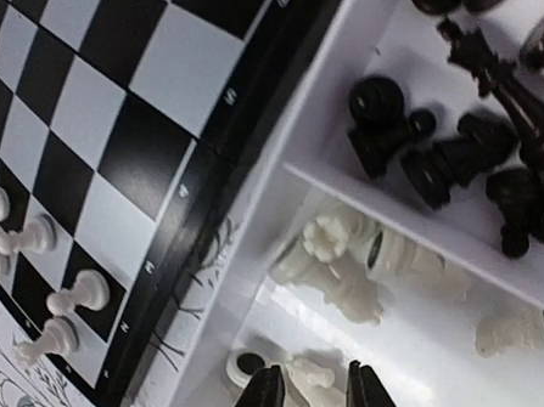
Say the depth of the spot at pixel (337, 305). Answer: The distance between the lens and the spot at pixel (337, 305) is 0.122 metres.
Say the depth of the spot at pixel (132, 399). Answer: The distance between the lens and the spot at pixel (132, 399) is 0.178 metres.
Say the depth of the spot at pixel (289, 260). Answer: The distance between the lens and the spot at pixel (289, 260) is 0.126 metres.
Say the depth of the spot at pixel (281, 71). Answer: The distance between the lens and the spot at pixel (281, 71) is 0.110 metres.
Say the depth of the spot at pixel (146, 78). Answer: The distance between the lens and the spot at pixel (146, 78) is 0.126 metres.
Say the depth of the spot at pixel (11, 384). Answer: The distance between the lens and the spot at pixel (11, 384) is 0.235 metres.
